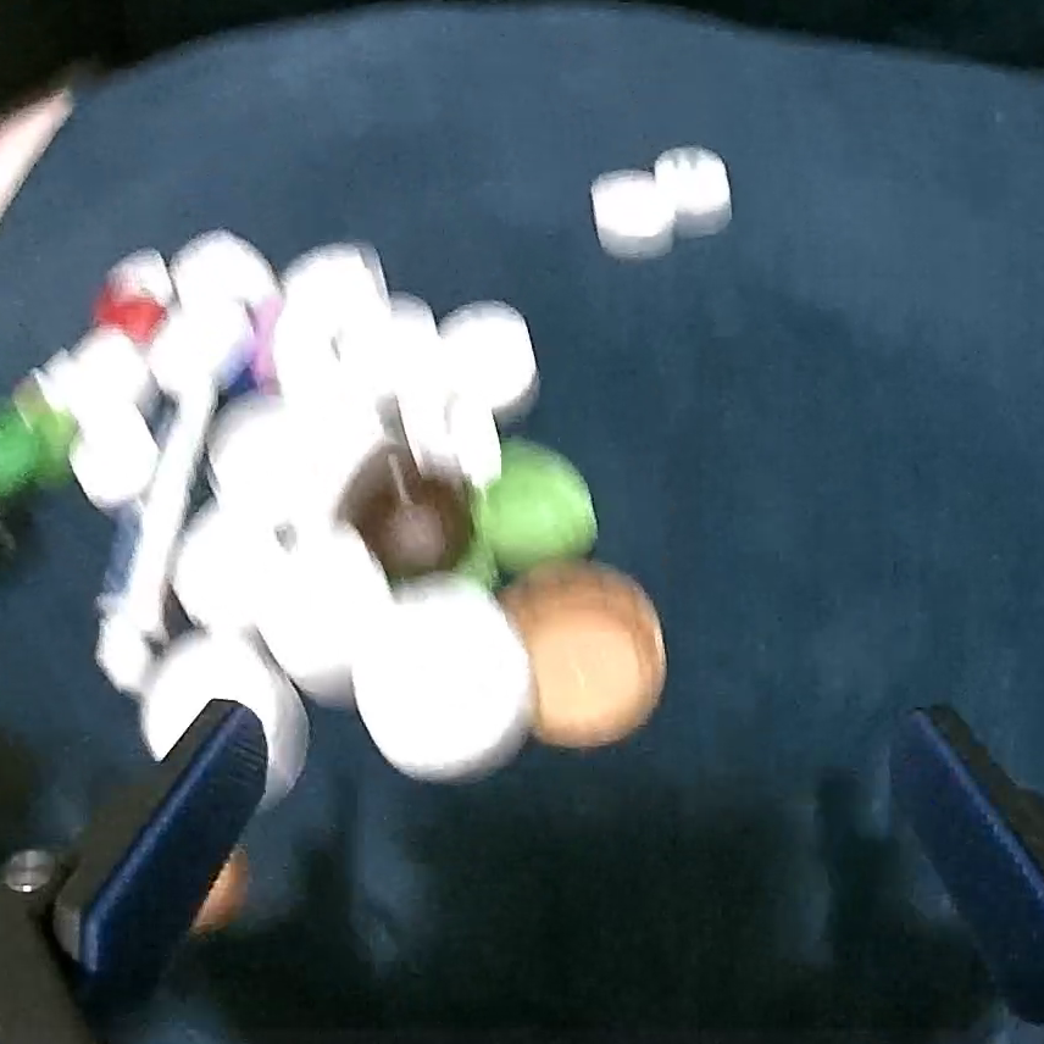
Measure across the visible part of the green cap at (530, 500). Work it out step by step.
Physical size ≈ 3.0 cm
Edge pixels: (474, 515), (586, 487)
Apparent size = sqrt((586 - 474)^2 + (515 - 487)^2) = 115 px
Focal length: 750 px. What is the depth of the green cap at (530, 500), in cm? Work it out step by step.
Distance from the camera = focal length * physical size / apparent size = 750 * 3.0 / 115 = 19.6 cm
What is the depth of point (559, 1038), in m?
0.130
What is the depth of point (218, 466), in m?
0.188
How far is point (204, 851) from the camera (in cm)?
8.6
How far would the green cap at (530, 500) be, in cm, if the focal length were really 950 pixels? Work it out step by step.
Distance from the camera = focal length * physical size / apparent size = 950 * 3.0 / 115 = 24.8 cm
